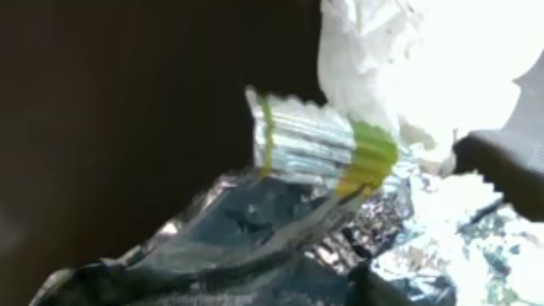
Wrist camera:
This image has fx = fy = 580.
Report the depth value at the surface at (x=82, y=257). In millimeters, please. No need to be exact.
Roughly 114 millimetres
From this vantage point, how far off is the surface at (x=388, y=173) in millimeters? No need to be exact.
Roughly 83 millimetres
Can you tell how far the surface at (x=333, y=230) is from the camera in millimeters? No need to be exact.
Roughly 84 millimetres
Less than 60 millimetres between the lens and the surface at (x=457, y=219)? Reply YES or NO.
NO
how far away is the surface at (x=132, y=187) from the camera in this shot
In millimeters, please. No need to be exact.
Roughly 108 millimetres
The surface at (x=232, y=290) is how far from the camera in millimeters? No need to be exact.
Roughly 85 millimetres
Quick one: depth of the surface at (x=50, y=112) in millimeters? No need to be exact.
Roughly 102 millimetres
